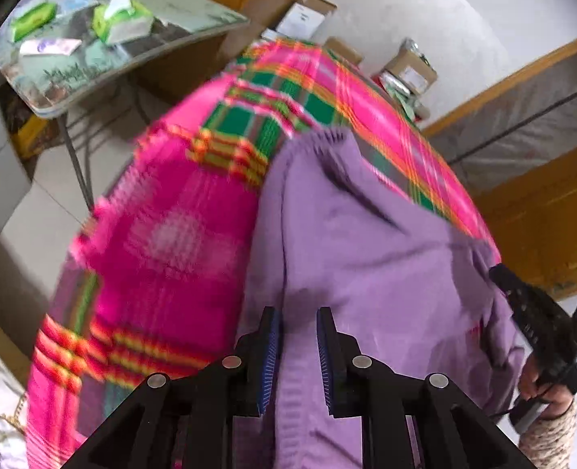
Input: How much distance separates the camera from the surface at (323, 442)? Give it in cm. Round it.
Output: 11 centimeters
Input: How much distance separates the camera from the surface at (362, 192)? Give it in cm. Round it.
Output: 19 centimeters
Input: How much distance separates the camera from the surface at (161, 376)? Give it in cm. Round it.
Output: 7 centimeters
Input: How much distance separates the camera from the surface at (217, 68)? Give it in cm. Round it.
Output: 82 centimeters
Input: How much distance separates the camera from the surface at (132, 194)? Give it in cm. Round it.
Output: 12 centimeters
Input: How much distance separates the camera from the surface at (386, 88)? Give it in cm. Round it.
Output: 88 centimeters
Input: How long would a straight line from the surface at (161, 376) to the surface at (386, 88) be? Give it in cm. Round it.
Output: 114 centimeters
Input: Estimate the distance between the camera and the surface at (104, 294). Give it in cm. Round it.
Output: 10 centimeters
